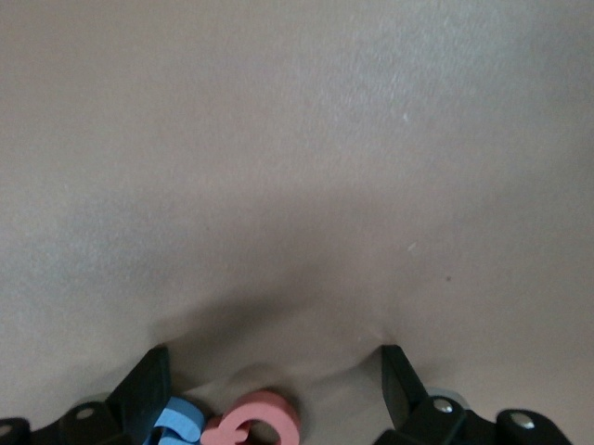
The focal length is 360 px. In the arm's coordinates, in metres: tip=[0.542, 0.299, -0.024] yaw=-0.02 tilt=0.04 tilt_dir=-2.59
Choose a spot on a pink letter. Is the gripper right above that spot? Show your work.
Pink letter: pixel (255, 423)
Where the gripper would land: (275, 354)
Gap right in the image ≈ -0.008 m
Gap up in the image ≈ -0.020 m
Image right, in the arm's axes = (cos(yaw), sin(yaw)) = (cos(-0.02), sin(-0.02)) = (1.000, -0.020)
Image up, in the arm's axes = (-sin(yaw), cos(yaw)) = (0.020, 1.000)
Move = gap right * image right + gap up * image up = -0.008 * (1.000, -0.020) + (-0.020) * (0.020, 1.000) = (-0.008, -0.020) m
New position = tip + move = (0.542, 0.299) + (-0.008, -0.020) = (0.534, 0.279) m
Length of the move = sqrt((-0.008)^2 + (-0.020)^2) = 0.022 m
Lined up (within 0.02 m)? 0.022 >= 0.02, so no
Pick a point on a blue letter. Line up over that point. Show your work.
Blue letter: pixel (175, 425)
Where the gripper would land: (275, 354)
Gap right in the image ≈ -0.038 m
Gap up in the image ≈ -0.016 m
Image right, in the arm's axes = (cos(yaw), sin(yaw)) = (cos(-0.02), sin(-0.02)) = (1.000, -0.020)
Image up, in the arm's axes = (-sin(yaw), cos(yaw)) = (0.020, 1.000)
Move = gap right * image right + gap up * image up = -0.038 * (1.000, -0.020) + (-0.016) * (0.020, 1.000) = (-0.038, -0.015) m
New position = tip + move = (0.542, 0.299) + (-0.038, -0.015) = (0.504, 0.284) m
Length of the move = sqrt((-0.038)^2 + (-0.015)^2) = 0.041 m
Lined up to begin with (within 0.02 m)? 0.041 >= 0.02, so no
